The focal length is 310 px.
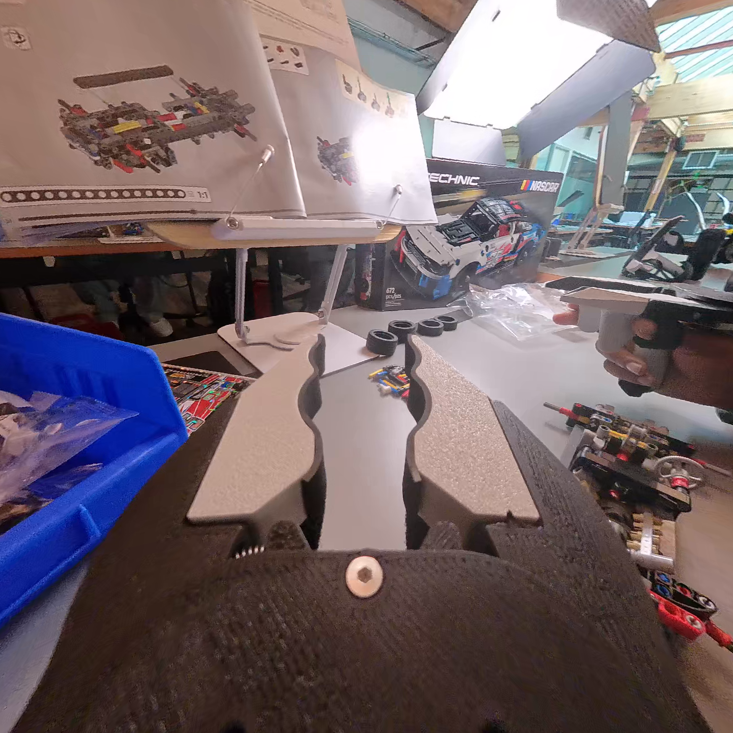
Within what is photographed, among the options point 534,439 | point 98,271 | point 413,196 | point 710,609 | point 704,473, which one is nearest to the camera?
point 534,439

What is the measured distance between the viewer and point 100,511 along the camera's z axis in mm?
162

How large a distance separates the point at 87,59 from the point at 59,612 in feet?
1.262

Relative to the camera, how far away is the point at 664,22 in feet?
11.324

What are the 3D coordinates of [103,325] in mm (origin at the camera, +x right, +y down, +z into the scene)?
(-1387, -217, 1623)

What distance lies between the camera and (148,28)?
0.860 feet

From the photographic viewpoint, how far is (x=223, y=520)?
0.204ft

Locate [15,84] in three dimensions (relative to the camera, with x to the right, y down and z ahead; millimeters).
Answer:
(-258, -207, 226)

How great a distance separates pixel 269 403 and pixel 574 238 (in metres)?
1.354

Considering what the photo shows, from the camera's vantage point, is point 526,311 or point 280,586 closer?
point 280,586

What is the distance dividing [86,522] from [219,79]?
0.373 metres

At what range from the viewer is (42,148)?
0.232 meters

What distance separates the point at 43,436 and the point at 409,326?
425 mm

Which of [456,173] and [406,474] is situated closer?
[406,474]

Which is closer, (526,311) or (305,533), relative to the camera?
(305,533)

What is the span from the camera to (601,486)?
0.196 meters

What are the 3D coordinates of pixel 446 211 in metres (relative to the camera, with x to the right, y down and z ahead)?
(0.148, -0.286, 0.568)

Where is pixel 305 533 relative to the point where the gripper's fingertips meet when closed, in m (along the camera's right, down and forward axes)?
(-0.038, 0.118, 0.039)

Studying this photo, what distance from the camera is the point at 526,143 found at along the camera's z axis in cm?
63.0

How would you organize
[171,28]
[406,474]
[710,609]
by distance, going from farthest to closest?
1. [171,28]
2. [406,474]
3. [710,609]

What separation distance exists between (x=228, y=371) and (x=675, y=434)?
1.590 feet

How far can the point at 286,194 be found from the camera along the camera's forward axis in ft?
1.069

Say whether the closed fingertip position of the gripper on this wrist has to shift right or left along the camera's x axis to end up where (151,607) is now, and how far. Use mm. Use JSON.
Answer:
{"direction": "left", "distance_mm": 35}

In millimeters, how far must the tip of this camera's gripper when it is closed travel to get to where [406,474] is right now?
120

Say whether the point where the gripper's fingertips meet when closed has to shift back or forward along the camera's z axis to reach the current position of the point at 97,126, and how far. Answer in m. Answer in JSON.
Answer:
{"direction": "forward", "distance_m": 0.095}

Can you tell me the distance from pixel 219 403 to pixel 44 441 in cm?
14.4

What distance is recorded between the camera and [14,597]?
0.134 metres
